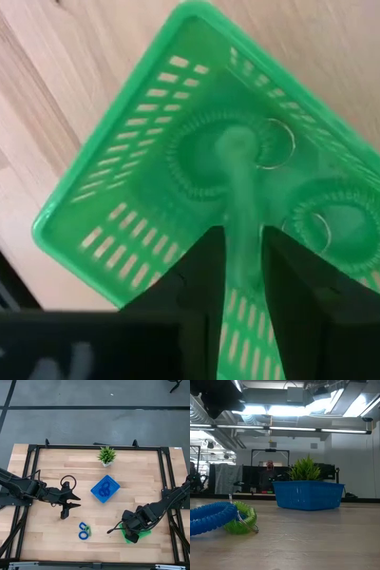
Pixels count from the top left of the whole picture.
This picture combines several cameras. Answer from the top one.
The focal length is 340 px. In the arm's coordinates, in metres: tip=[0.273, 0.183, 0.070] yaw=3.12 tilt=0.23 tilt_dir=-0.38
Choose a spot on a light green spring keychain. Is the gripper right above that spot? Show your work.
Light green spring keychain: at (299, 224)
Going straight down, the gripper lands at: (260, 194)
Error right in the picture ≈ 0.019 m
Error up in the picture ≈ -0.015 m
Picture right, in the arm's axes = (cos(yaw), sin(yaw)) = (cos(3.12), sin(3.12)) = (-1.000, 0.022)
Picture up, in the arm's axes = (-sin(yaw), cos(yaw)) = (-0.022, -1.000)
Move = error right * picture right + error up * picture up = 0.019 * (-1.000, 0.022) + (-0.015) * (-0.022, -1.000) = (-0.019, 0.015) m
Goal = tip + move = (0.273, 0.183) + (-0.019, 0.015) = (0.254, 0.198) m
Length of the move = sqrt((-0.019)^2 + 0.015^2) = 0.024 m
Lined up (within 0.02 m)? 0.024 >= 0.02, so no
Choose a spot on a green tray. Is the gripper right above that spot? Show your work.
Green tray: at (119, 201)
Going straight down, the gripper lands at: (260, 194)
Error right in the picture ≈ -0.067 m
Error up in the picture ≈ -0.004 m
Picture right, in the arm's axes = (cos(yaw), sin(yaw)) = (cos(3.12), sin(3.12)) = (-1.000, 0.022)
Picture up, in the arm's axes = (-sin(yaw), cos(yaw)) = (-0.022, -1.000)
Move = error right * picture right + error up * picture up = -0.067 * (-1.000, 0.022) + (-0.004) * (-0.022, -1.000) = (0.067, 0.003) m
Goal = tip + move = (0.273, 0.183) + (0.067, 0.003) = (0.340, 0.186) m
Length of the move = sqrt(0.067^2 + 0.003^2) = 0.067 m
Lined up (within 0.02 m)? 0.067 >= 0.02, so no
